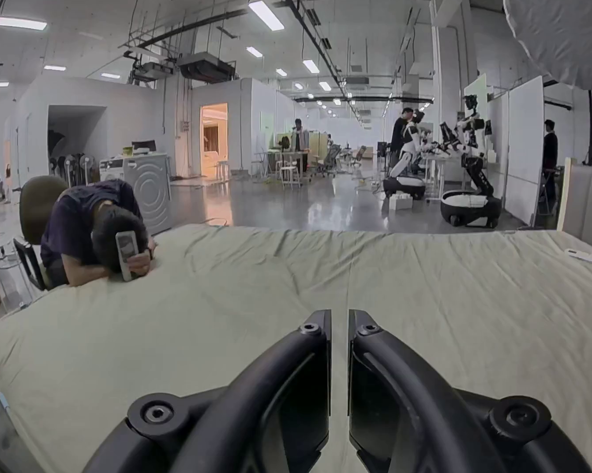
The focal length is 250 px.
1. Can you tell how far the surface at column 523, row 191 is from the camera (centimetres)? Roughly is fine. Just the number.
210
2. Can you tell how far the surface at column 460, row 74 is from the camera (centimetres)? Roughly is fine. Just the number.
412
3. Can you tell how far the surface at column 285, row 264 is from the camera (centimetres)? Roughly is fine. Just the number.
80
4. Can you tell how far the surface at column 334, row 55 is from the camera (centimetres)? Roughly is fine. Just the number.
635
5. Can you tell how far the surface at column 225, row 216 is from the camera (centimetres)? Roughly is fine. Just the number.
349
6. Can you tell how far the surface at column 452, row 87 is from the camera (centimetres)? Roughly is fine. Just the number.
429
